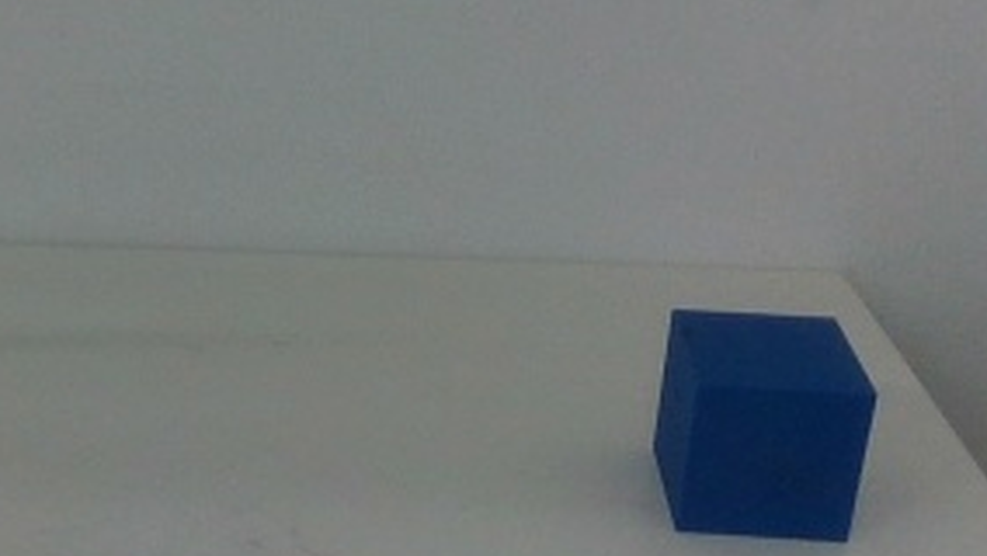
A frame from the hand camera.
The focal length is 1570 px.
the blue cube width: 6.2 centimetres.
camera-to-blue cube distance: 46.2 centimetres.
